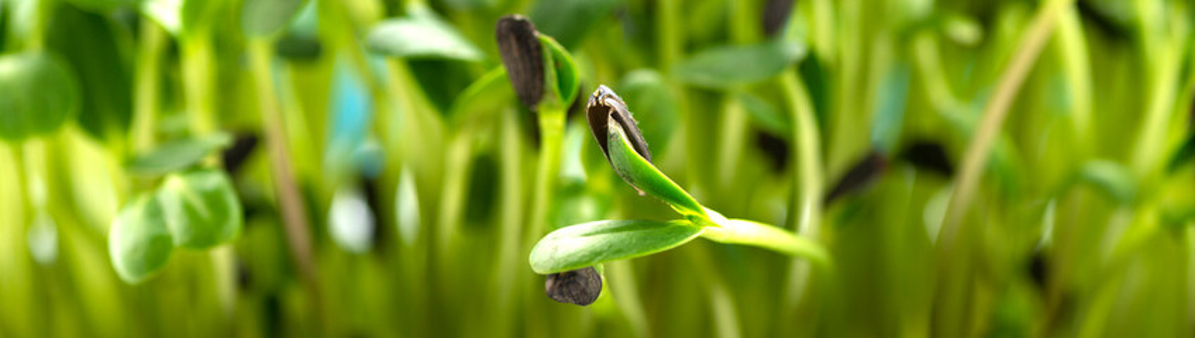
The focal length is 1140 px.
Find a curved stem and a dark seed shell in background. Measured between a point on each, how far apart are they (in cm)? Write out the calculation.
Curved stem: pixel (768, 240), depth ≈ 13.2 cm
Dark seed shell in background: pixel (522, 57), depth ≈ 12.9 cm
Gap across the image ≈ 3.5 cm
Depth gap = 13.2 - 12.9 = 0.3 cm
Straight-line distance = √(gap across the image² + depth gap²) = √(3.5² + 0.3²) = 3.5 cm
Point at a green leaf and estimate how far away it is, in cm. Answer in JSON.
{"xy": [606, 242], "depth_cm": 11.1}
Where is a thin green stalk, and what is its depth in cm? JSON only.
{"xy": [285, 172], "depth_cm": 18.9}
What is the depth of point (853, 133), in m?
0.22
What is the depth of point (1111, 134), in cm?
24.9
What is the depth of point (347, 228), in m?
0.24
